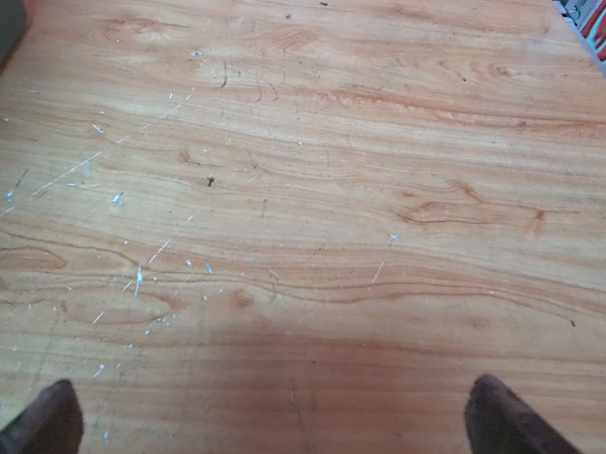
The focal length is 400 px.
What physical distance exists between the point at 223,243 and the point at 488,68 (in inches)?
9.51

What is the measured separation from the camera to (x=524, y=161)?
0.26 metres

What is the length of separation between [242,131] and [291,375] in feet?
0.42

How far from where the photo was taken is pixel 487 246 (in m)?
0.22

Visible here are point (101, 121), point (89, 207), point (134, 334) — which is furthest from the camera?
point (101, 121)

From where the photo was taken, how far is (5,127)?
21.0 centimetres

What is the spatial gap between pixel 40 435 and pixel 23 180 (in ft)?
0.52

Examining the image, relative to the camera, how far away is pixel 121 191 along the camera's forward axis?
0.661ft

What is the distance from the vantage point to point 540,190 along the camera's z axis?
24.7 cm

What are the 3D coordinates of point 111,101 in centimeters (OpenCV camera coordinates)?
(-11.7, -7.2, 23.0)

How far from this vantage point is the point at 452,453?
169 millimetres

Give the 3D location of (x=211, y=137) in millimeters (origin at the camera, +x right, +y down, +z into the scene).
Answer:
(-54, -50, 228)

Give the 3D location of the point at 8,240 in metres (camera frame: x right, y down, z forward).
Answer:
(-0.136, 0.005, 0.180)

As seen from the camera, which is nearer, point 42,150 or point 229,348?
point 229,348

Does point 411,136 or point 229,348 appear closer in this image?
point 229,348

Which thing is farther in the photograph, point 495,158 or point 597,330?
point 495,158

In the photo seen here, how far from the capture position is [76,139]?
0.21m

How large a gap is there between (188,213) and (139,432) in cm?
8.9

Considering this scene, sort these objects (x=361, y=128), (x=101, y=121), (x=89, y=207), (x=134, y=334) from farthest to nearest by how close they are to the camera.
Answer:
(x=361, y=128), (x=101, y=121), (x=89, y=207), (x=134, y=334)

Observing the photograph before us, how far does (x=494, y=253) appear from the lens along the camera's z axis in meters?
0.22

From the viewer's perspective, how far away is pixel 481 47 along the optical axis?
0.32 metres

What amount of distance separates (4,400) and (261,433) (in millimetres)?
95

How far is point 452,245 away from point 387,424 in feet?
0.30
